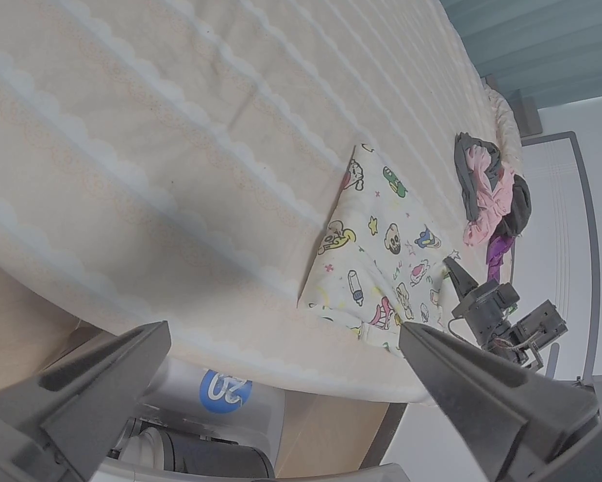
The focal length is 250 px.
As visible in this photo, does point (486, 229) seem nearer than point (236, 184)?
No

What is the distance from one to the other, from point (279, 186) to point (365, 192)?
94 mm

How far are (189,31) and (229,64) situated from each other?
50 mm

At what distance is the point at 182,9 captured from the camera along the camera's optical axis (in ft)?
0.527

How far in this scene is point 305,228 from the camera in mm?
257

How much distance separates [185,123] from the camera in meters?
0.177

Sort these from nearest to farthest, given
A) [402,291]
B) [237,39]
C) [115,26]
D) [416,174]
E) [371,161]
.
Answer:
[115,26] < [237,39] < [371,161] < [402,291] < [416,174]

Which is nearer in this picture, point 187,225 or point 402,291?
point 187,225

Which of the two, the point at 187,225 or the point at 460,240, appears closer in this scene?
the point at 187,225

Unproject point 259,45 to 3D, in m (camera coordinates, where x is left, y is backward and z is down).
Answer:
(0.042, -0.215, -0.205)

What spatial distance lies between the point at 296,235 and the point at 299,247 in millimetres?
12

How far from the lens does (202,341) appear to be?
7.78 inches

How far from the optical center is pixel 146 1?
0.453ft

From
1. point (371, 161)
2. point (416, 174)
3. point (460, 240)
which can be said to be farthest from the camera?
point (460, 240)

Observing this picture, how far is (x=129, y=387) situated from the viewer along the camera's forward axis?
0.065 m

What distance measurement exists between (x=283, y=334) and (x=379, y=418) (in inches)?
53.78

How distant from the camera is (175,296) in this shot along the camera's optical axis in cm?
18.0

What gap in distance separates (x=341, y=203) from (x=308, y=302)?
10.7cm

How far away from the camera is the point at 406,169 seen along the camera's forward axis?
1.289 ft

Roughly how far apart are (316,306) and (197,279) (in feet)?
0.407

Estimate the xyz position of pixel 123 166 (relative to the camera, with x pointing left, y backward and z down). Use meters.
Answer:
(0.127, -0.149, -0.050)

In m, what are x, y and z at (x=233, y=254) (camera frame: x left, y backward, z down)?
(0.057, -0.208, 0.012)

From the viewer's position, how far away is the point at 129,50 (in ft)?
0.459
